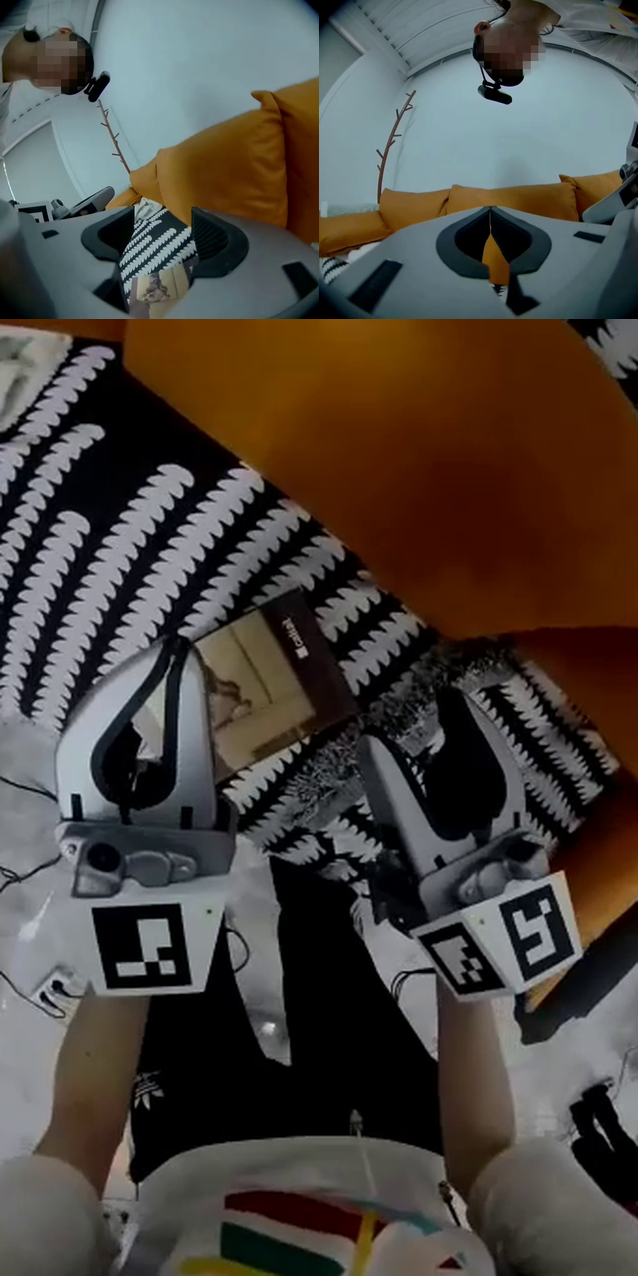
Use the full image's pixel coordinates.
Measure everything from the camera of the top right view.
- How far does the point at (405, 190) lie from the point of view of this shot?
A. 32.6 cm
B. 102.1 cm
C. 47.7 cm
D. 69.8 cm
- D.
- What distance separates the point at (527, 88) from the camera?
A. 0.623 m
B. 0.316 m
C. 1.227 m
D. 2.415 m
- A.
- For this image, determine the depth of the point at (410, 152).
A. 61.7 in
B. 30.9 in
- B.
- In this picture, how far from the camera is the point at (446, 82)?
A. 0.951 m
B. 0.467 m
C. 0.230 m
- A.
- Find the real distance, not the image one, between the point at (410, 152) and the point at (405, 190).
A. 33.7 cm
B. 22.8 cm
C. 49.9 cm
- A.
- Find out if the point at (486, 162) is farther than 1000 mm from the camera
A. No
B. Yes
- A.
